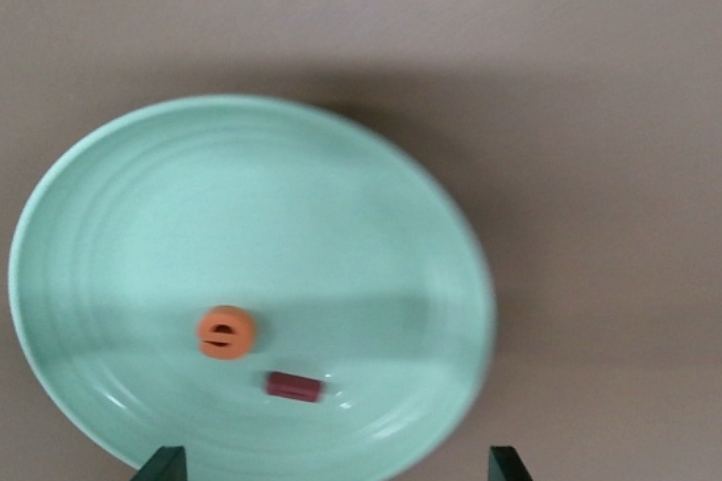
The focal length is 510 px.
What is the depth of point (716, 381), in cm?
26.0
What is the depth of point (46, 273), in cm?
21.0
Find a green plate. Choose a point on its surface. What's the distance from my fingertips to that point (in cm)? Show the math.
Where the fingertips would meet: pixel (339, 457), depth: about 16.4 cm
Green plate: pixel (117, 193), depth: about 20.5 cm
Forward = object depth - fingertip depth = 20.5 - 16.4 = 4.1 cm
Right of the fingertips: about -9.2 cm
Down from the fingertips: about -9.1 cm
Distance = sqrt(forward^2 + right^2 + down^2) = sqrt(4.1^2 + (-9.2)^2 + (-9.1)^2) = 13.6 cm
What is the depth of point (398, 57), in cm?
19.3
